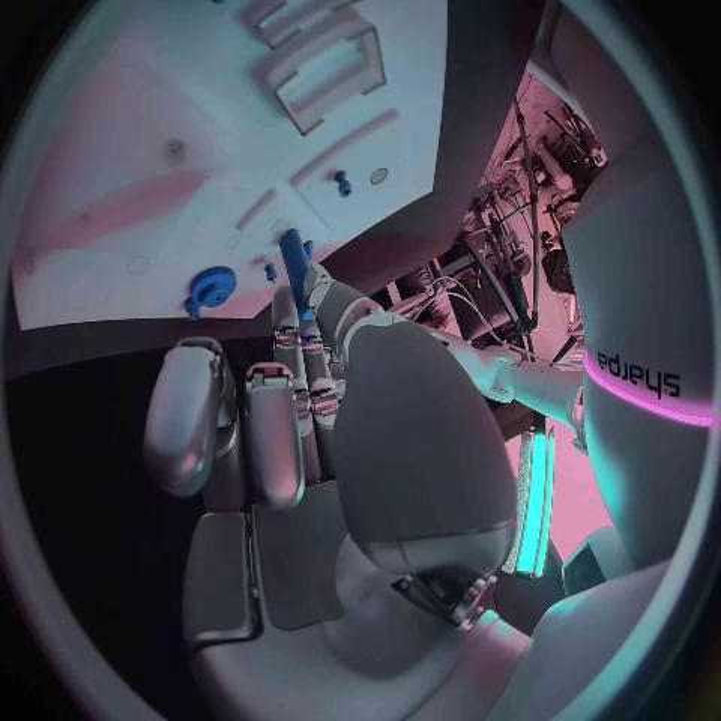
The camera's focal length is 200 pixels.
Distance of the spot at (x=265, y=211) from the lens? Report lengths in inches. 6.9 in
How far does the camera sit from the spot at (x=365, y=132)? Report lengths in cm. 14.0 cm
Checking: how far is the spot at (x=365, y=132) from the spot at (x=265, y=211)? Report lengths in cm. 11.6 cm
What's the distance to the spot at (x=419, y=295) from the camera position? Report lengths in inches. 60.7 in
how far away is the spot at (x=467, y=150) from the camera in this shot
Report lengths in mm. 204 mm
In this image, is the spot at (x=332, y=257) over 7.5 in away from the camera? yes
